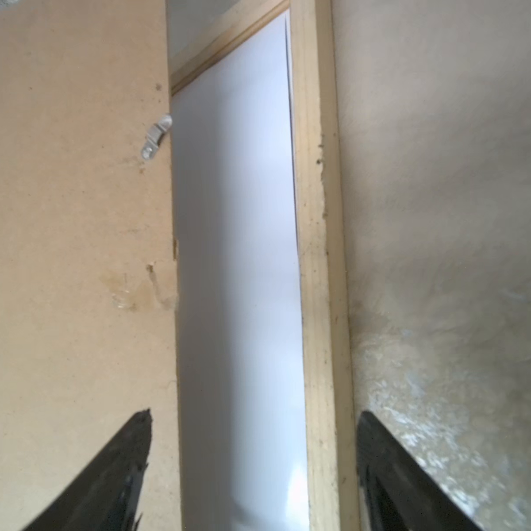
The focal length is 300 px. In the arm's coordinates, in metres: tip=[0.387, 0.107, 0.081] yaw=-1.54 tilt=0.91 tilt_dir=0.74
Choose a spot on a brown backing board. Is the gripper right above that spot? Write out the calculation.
Brown backing board: pixel (5, 290)
Going straight down, the gripper lands at: (325, 398)
Offset right in the image ~ -0.147 m
Offset up in the image ~ 0.049 m
Image right, in the arm's axes = (cos(yaw), sin(yaw)) = (cos(-1.54), sin(-1.54)) = (0.031, -1.000)
Image up, in the arm's axes = (-sin(yaw), cos(yaw)) = (1.000, 0.031)
Move = offset right * image right + offset up * image up = -0.147 * (0.031, -1.000) + 0.049 * (1.000, 0.031) = (0.044, 0.149) m
New position = tip + move = (0.387, 0.107) + (0.044, 0.149) = (0.431, 0.256) m
Distance to move = sqrt(0.044**2 + 0.149**2) = 0.155 m
Lined up (within 0.02 m)? 0.155 >= 0.02, so no
